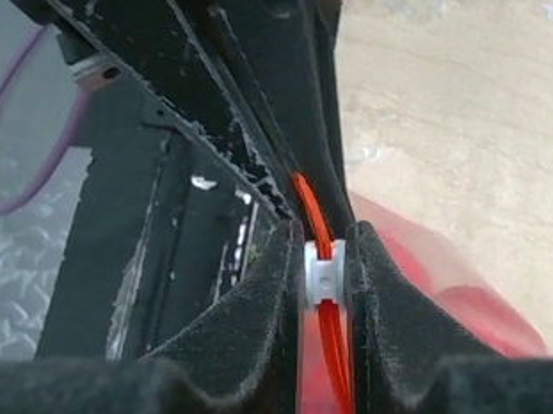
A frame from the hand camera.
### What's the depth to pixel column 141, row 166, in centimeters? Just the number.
44.9

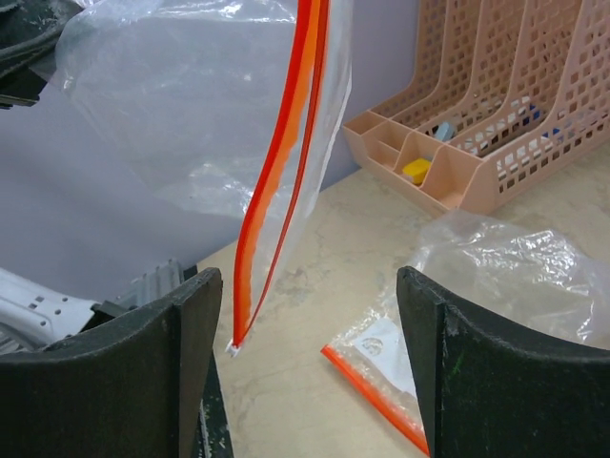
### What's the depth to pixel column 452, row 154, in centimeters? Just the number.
54.6

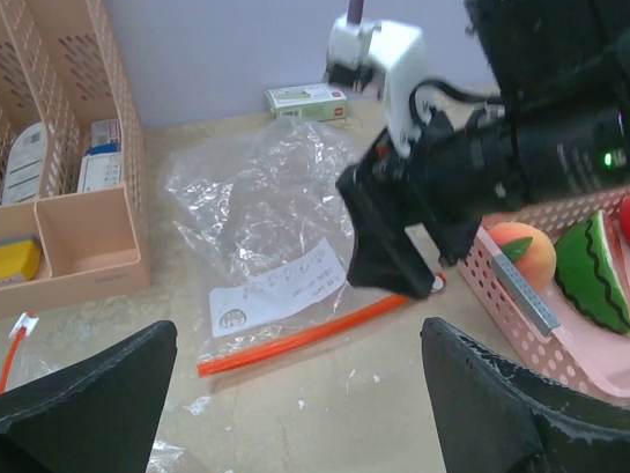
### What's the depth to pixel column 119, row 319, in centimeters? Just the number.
44.3

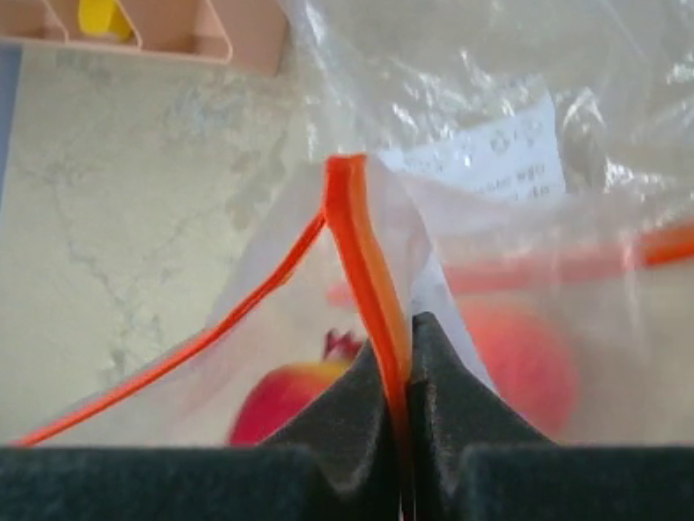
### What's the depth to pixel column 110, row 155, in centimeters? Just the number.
54.6

